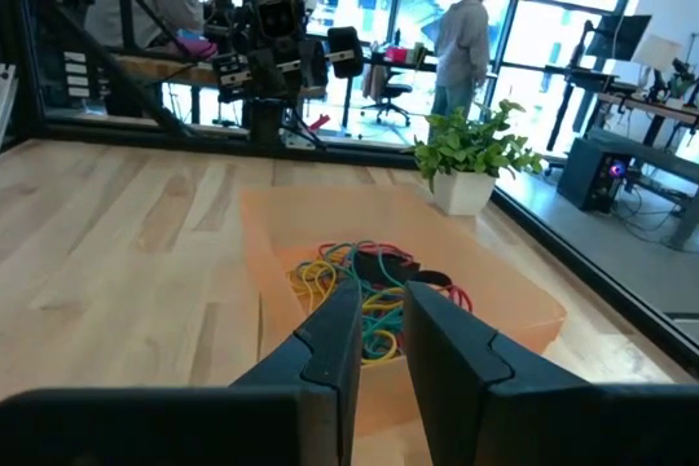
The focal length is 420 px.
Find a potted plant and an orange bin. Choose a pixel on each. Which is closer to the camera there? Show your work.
Potted plant: pixel (469, 150), depth ≈ 53.9 cm
Orange bin: pixel (298, 218), depth ≈ 44.8 cm
Depths: 44.8 < 53.9
Closer: orange bin
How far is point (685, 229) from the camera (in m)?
2.90
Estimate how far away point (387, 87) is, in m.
4.19
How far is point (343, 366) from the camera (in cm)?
6.4
